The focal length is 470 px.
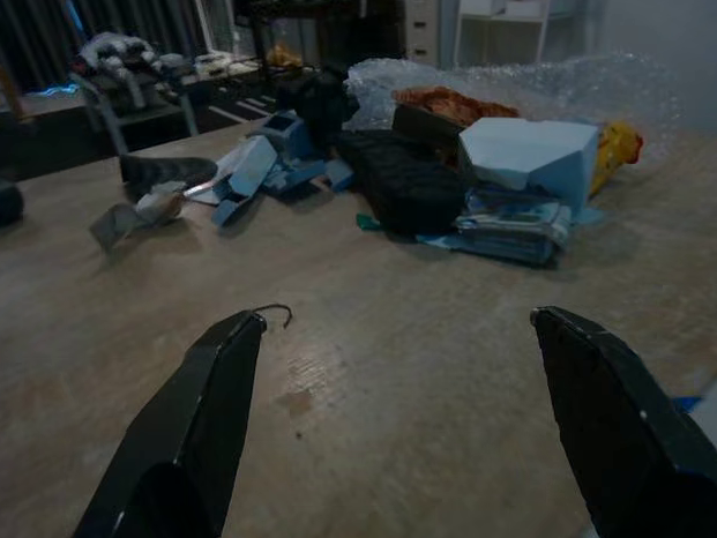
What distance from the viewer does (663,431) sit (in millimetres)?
67

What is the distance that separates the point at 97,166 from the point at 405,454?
55.6cm

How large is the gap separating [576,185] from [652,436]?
305mm

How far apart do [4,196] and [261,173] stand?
24.6 centimetres

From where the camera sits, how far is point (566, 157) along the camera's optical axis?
324 mm

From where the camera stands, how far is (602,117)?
39.8 centimetres

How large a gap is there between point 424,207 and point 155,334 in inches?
7.94

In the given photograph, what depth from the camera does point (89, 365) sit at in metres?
0.277

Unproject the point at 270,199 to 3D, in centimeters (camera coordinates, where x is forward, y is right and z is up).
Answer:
(45.7, -8.5, 6.7)

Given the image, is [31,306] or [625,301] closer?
[625,301]

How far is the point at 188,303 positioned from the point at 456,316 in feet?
0.590

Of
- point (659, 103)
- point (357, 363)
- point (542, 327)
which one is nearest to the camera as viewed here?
point (542, 327)

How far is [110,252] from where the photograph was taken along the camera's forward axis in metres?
0.396

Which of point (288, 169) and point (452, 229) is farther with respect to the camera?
point (288, 169)

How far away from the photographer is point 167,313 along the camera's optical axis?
31.5 centimetres

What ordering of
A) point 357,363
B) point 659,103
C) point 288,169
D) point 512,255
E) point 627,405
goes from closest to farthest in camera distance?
1. point 627,405
2. point 357,363
3. point 512,255
4. point 659,103
5. point 288,169

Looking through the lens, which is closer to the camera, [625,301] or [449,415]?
[449,415]

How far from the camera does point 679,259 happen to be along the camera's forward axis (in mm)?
310

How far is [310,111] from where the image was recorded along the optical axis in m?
0.511

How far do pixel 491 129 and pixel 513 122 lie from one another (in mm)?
21

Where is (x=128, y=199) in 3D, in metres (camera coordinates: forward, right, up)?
(0.489, -0.239, 0.072)

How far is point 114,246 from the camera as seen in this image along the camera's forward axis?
1.330 ft

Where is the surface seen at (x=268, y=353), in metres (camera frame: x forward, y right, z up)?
(0.272, -0.052, -0.049)
